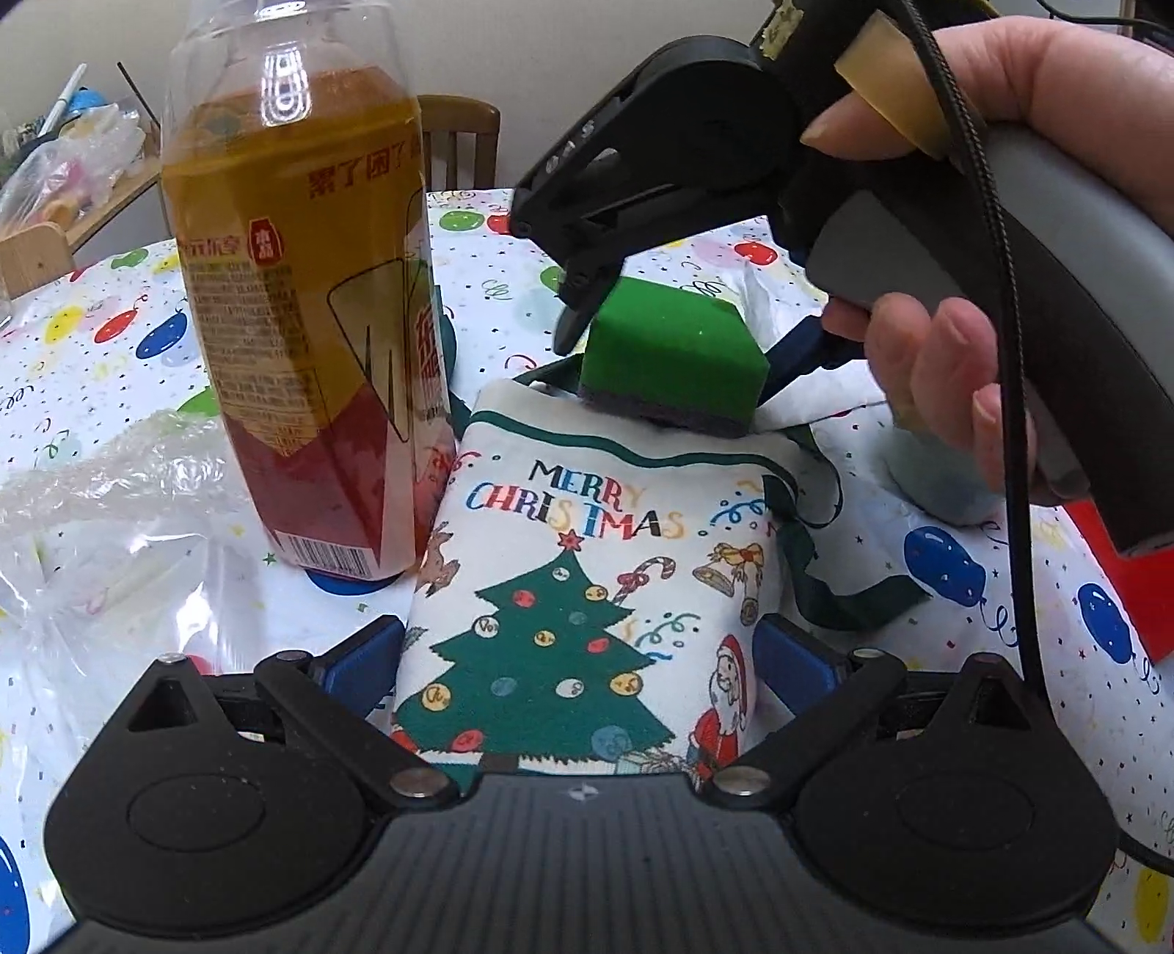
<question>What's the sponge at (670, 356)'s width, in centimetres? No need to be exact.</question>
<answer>6cm</answer>
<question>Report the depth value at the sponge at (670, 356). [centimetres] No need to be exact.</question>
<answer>19cm</answer>
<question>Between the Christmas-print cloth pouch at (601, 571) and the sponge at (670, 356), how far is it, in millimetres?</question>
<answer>82mm</answer>
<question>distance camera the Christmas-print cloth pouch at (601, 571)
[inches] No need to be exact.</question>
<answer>6in</answer>
